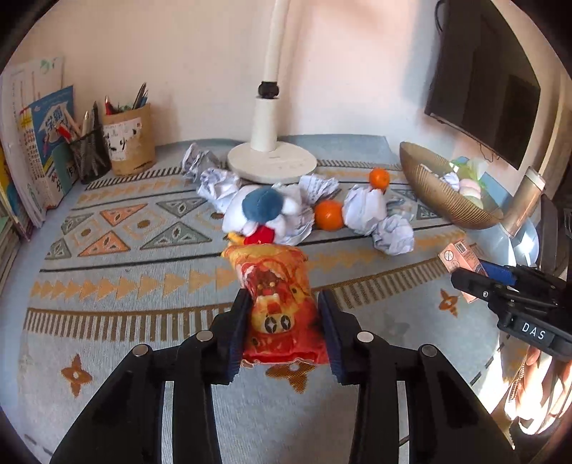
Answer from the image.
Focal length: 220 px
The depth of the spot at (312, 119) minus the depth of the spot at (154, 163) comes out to 85 mm.
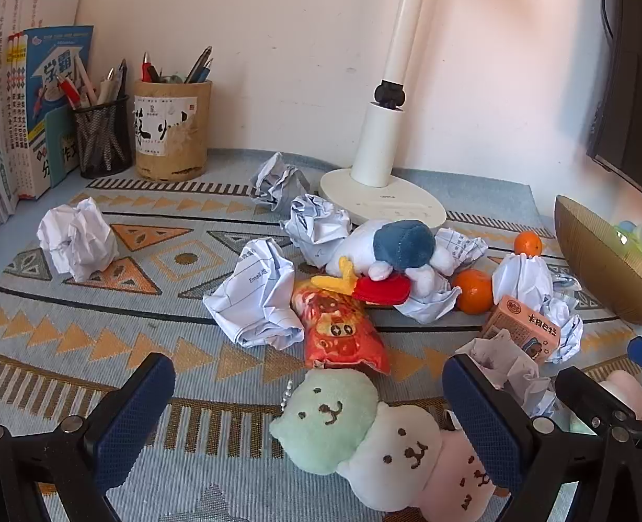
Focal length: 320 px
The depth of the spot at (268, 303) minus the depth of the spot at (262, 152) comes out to -237 mm.
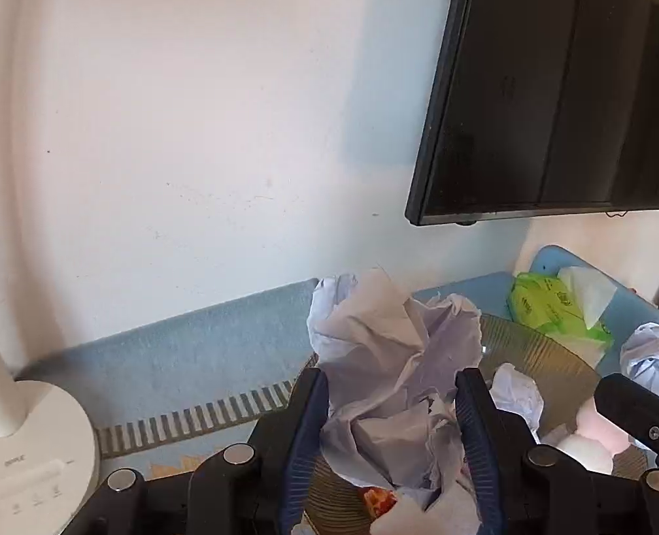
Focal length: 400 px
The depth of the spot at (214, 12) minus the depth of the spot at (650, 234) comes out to -682 mm.
